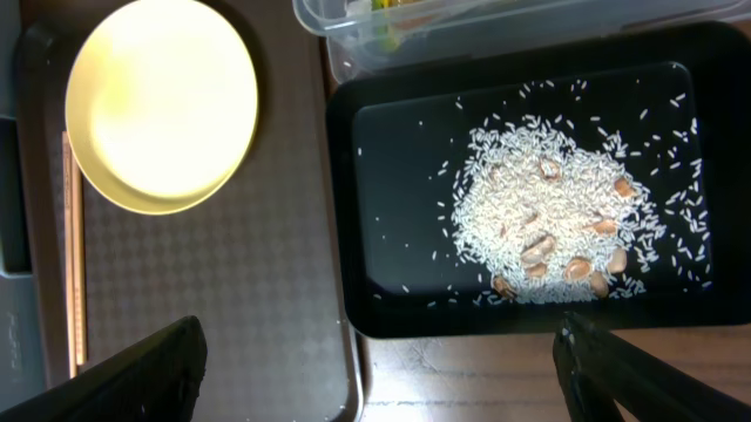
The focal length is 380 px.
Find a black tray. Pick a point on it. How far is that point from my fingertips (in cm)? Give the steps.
Where the fingertips would meet: at (371, 349), depth ~ 9.5 cm
Black tray: at (387, 109), depth ~ 30.3 cm
Ahead = object depth - fingertip depth = 30.3 - 9.5 = 20.8 cm
Right of the fingertips ~ 1.3 cm
Down from the fingertips ~ -11.4 cm
Straight-line distance = sqrt(ahead**2 + right**2 + down**2) = sqrt(20.8**2 + 1.3**2 + (-11.4)**2) = 23.8 cm
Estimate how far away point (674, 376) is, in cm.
6.3
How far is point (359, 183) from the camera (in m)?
0.308
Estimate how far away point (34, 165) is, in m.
0.360
